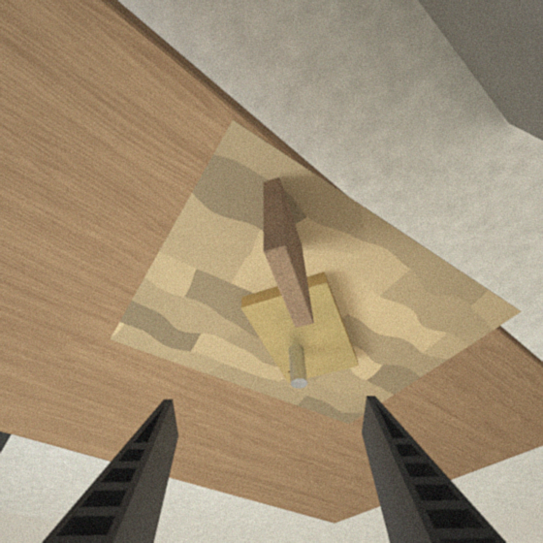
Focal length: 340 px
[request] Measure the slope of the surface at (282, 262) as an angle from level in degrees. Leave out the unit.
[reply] 0
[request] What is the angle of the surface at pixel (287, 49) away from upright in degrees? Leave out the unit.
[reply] 90
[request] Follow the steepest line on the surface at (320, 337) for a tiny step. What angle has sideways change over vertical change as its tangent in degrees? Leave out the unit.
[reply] 90
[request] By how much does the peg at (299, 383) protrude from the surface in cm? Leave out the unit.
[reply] 5.1
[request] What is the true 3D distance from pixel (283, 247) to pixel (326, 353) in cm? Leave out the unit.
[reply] 26.3
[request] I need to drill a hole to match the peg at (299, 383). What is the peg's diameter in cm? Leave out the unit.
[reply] 2.0
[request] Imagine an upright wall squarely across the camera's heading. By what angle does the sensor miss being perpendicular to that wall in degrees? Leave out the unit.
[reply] 38
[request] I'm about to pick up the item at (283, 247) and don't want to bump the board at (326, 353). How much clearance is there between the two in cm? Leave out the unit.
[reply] 4.5
